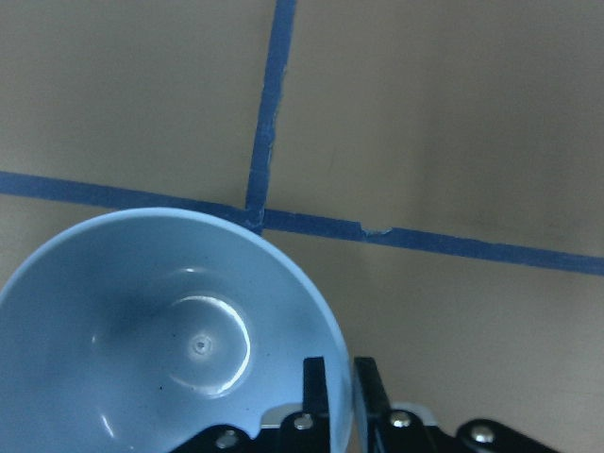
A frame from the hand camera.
> the point at [487, 121] further than 110 mm from cam
Format: JSON
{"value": true}
> Which lies at the greater depth: the point at [385, 129] or the point at [85, 335]? Format: JSON
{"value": "point at [385, 129]"}
> Checking: how far is the point at [461, 340] from my camera right now? In millimetres, please. Format: JSON
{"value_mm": 242}
> Is the point at [59, 341] further away from the camera than the point at [572, 109]? Format: JSON
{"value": false}
> what's the real distance the point at [453, 336] to the point at [85, 335]
In millimetres, please. Format: JSON
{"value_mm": 182}
